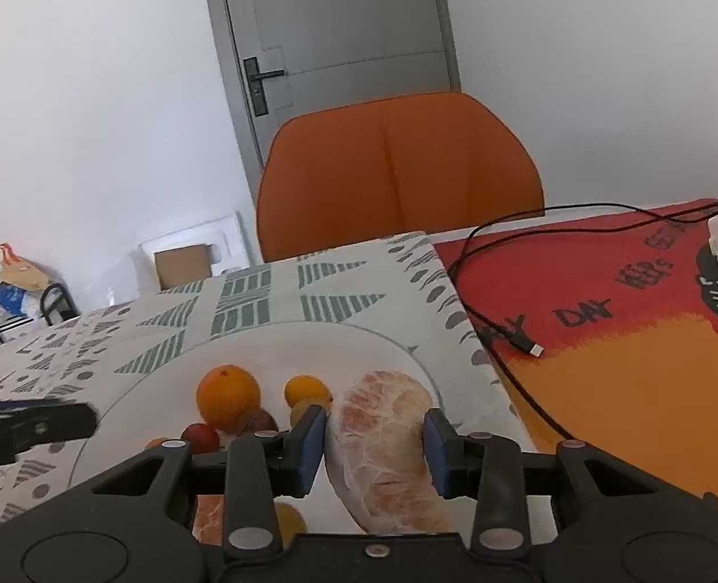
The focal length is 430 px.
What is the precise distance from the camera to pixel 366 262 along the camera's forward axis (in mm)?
449

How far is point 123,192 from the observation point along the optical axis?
61.73 inches

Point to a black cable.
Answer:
(503, 331)

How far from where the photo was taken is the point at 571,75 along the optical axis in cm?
82.4

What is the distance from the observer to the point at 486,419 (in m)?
0.208

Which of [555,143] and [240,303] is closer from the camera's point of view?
[240,303]

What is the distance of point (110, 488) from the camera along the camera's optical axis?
68mm

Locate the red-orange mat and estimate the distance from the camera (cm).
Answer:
[623, 382], 22.9 cm

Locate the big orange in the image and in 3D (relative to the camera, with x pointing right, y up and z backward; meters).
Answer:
(228, 396), at (-0.077, -0.061, -0.237)

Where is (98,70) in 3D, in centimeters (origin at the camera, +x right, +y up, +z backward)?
(-106.1, 90.9, -132.9)

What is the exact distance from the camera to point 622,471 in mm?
67

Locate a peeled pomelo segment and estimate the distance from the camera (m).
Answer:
(383, 451), 0.115 m

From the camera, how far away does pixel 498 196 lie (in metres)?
0.682

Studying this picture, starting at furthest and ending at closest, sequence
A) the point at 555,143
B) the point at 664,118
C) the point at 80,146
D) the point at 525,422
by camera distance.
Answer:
1. the point at 80,146
2. the point at 555,143
3. the point at 664,118
4. the point at 525,422

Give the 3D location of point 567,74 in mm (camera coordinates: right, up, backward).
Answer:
(489, 527, -838)

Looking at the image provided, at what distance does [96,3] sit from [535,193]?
1.796 metres

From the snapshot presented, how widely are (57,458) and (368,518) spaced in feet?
0.939

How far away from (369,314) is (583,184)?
0.839 meters

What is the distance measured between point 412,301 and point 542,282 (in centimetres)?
12.1

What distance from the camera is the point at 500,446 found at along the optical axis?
3.43 inches

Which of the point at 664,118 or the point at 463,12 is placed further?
the point at 463,12

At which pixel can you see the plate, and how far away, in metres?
(365, 345), 0.253 metres
